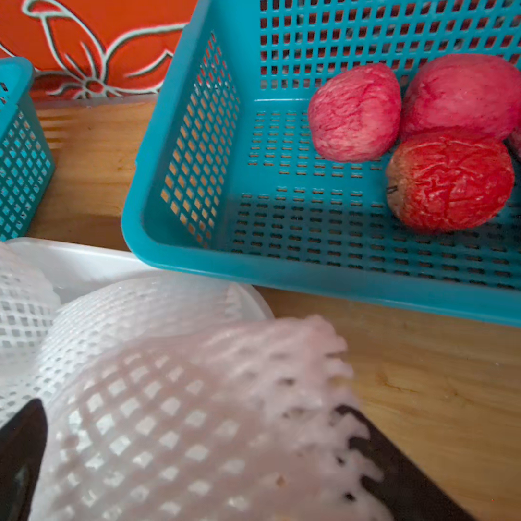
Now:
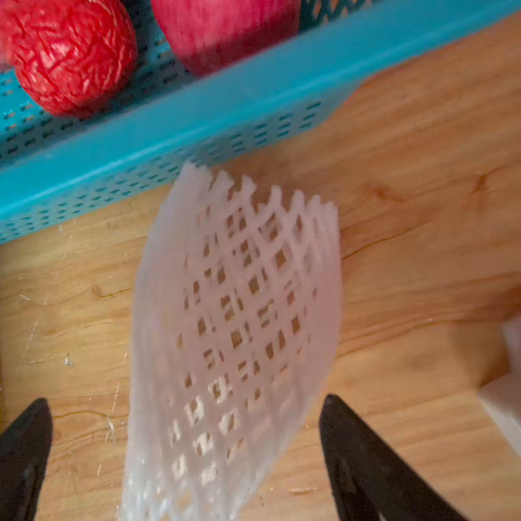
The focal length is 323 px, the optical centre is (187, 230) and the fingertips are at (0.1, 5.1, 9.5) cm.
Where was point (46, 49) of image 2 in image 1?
[460, 186]
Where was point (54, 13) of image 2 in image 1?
[483, 168]
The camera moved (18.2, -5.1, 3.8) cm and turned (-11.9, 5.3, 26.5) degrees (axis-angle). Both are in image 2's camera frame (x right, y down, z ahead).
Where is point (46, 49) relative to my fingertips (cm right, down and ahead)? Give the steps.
Same point in image 1: (460, 186)
Lens distortion: small
Corrected for the turn = (460, 186) rotated by (11.9, -5.3, -26.5) degrees = (371, 6)
Disparity in x = 371 - 46 = 325 px
Pixels from centre = 371 - 187 = 184 px
Depth = (focal length * move right - pixels from centre * move ahead) / disparity = (323 * 18.2 - 184 * 3.8) / 325 = (5878.6 - 699.2) / 325 = 5179.4 / 325 = 15.9 cm
Right of the camera ≈ -7.0 cm
Down from the camera ≈ -8.3 cm
From the fingertips = (right, down, depth) - fingertips = (-7.0, -8.3, 15.9) - (0.1, 5.1, 9.5) = (-7.1, -13.4, 6.4) cm
Between the fingers? no
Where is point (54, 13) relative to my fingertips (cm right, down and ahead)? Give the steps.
Same point in image 1: (483, 168)
Lens distortion: small
Corrected for the turn = (483, 168) rotated by (11.9, -5.3, -26.5) degrees = (386, -23)
Disparity in x = 386 - 54 = 332 px
Pixels from centre = 386 - 187 = 199 px
Depth = (focal length * move right - pixels from centre * move ahead) / disparity = (323 * 18.2 - 199 * 3.8) / 332 = (5878.6 - 756.2) / 332 = 5122.4 / 332 = 15.4 cm
Right of the camera ≈ -6.3 cm
Down from the camera ≈ -9.7 cm
From the fingertips = (right, down, depth) - fingertips = (-6.3, -9.7, 15.4) - (0.1, 5.1, 9.5) = (-6.4, -14.8, 5.9) cm
Between the fingers? no
